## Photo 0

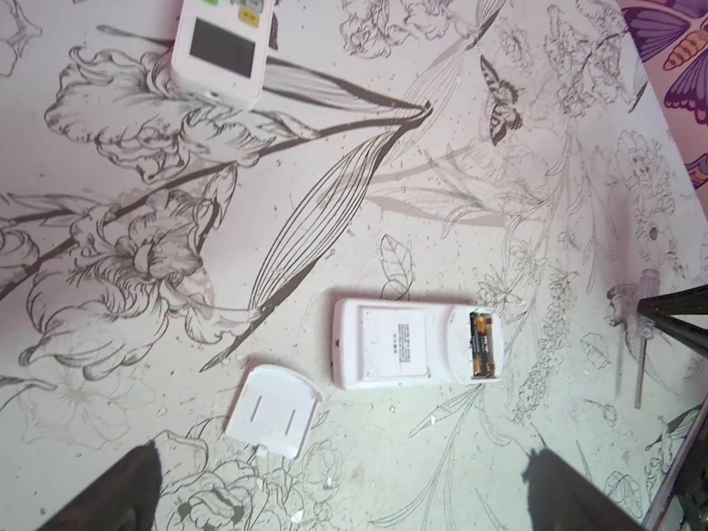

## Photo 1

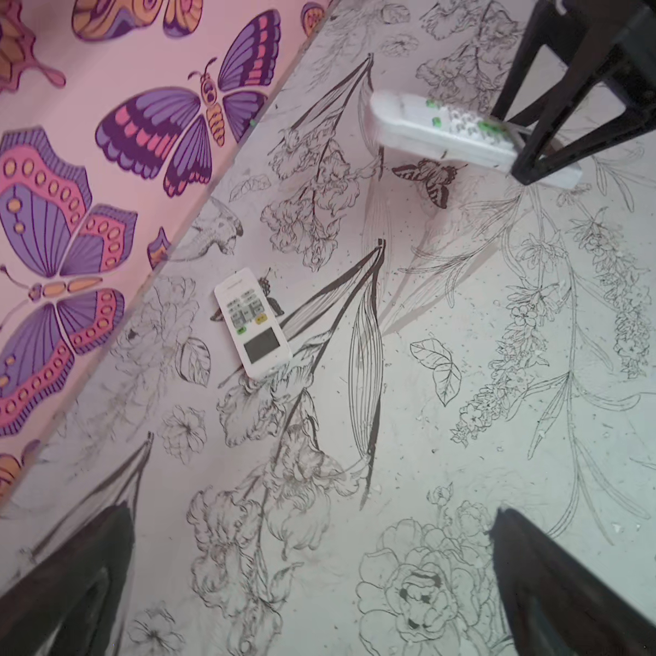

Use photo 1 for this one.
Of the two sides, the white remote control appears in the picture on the right.
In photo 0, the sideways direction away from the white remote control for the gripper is right.
